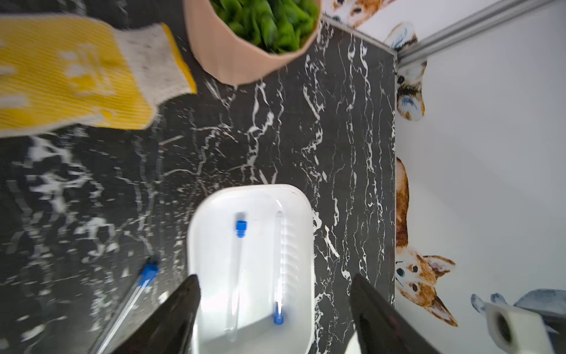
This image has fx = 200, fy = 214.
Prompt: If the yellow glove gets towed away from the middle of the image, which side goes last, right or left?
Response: right

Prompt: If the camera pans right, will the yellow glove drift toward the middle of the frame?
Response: no

